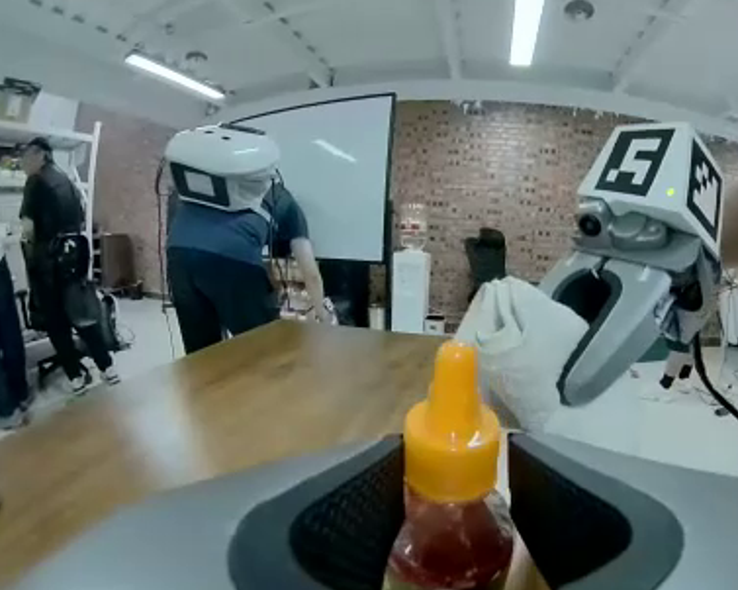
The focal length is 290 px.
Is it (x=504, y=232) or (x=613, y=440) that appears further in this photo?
(x=504, y=232)

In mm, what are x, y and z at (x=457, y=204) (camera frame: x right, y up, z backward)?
(902, 971, -2961)

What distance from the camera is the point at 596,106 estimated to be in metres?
2.203

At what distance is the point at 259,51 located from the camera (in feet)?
9.191

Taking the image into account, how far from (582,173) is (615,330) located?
10.862 ft

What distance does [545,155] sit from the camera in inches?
99.34

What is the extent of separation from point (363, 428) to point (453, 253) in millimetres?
2929

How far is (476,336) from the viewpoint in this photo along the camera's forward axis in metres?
0.147

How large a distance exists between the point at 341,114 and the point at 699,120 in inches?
156.92

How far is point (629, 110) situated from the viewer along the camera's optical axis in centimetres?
205.6

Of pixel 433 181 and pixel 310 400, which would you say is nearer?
pixel 310 400

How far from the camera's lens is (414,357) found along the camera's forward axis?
1.755 feet

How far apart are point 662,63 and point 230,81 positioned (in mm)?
5053

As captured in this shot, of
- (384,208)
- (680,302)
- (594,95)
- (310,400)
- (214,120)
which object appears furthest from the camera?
(214,120)

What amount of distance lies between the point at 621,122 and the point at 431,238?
2.522m

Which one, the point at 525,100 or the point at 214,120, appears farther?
the point at 214,120

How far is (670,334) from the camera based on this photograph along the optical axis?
142 mm

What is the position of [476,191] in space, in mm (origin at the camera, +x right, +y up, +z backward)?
(1091, 1114, -2863)

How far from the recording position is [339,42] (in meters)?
2.599

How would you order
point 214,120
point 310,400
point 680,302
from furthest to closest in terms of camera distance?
point 214,120 → point 310,400 → point 680,302

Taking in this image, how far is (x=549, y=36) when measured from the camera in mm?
1835

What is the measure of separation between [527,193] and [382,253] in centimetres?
212.7

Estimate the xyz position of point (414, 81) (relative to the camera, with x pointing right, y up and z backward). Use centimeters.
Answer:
(38.1, 243.0, -292.4)
